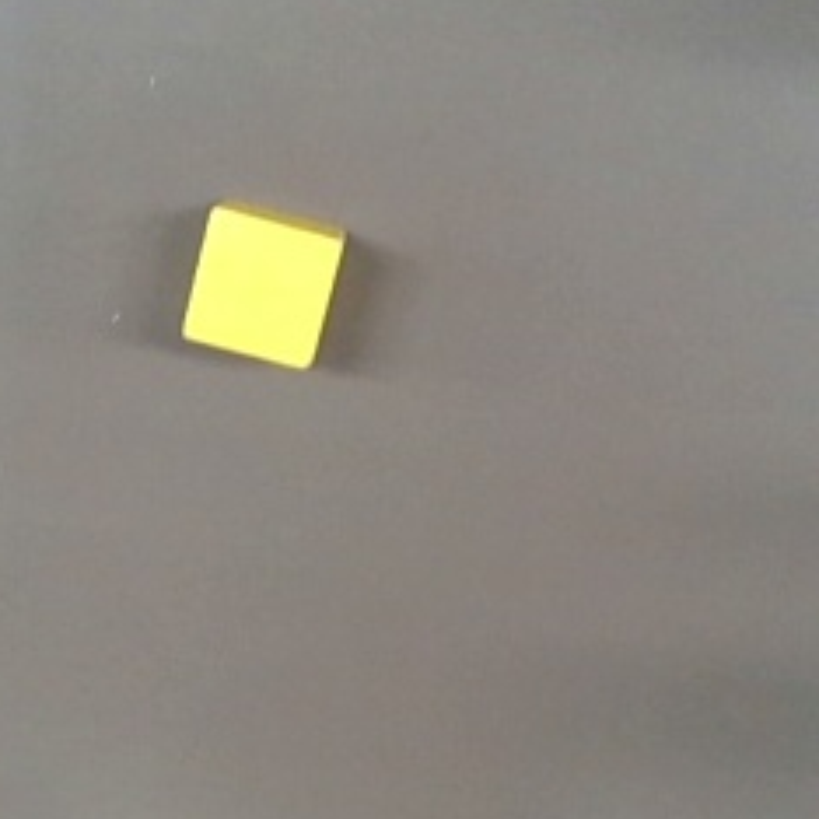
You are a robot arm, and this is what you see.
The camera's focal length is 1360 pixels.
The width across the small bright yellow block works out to 5.0 cm.
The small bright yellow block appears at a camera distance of 49.4 cm.
